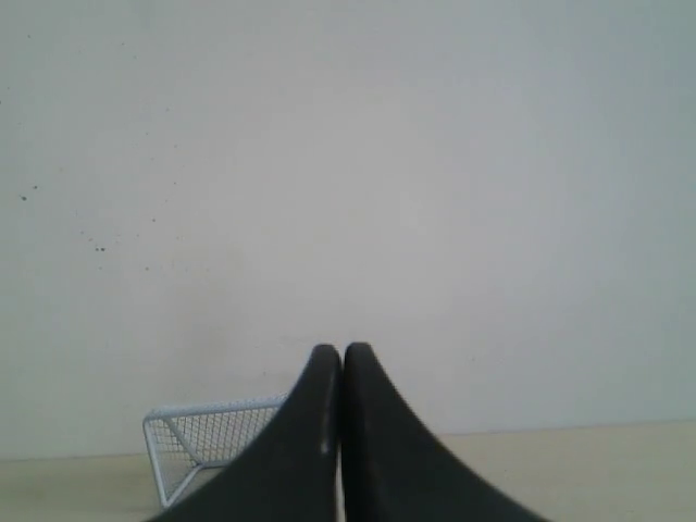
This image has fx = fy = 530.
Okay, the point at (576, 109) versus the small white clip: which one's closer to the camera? I'd need a view that shows the small white clip, and this one doesn't.
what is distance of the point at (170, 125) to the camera approximately 72.7 cm
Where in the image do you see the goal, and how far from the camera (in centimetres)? (208, 440), 76.0 cm
